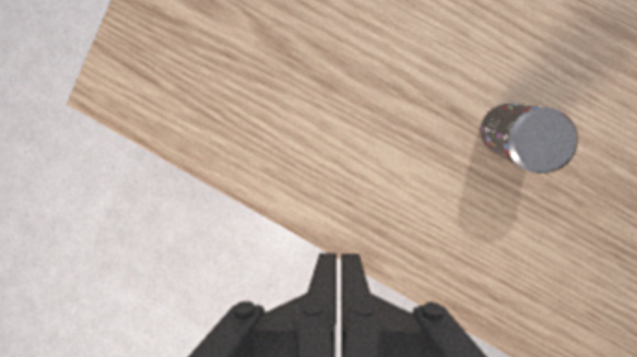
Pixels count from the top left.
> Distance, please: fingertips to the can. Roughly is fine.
0.33 meters.
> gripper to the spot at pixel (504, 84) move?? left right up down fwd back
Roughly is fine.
Right by 0.21 meters / up by 0.02 meters / forward by 0.40 meters.
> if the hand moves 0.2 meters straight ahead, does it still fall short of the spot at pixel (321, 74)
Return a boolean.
True
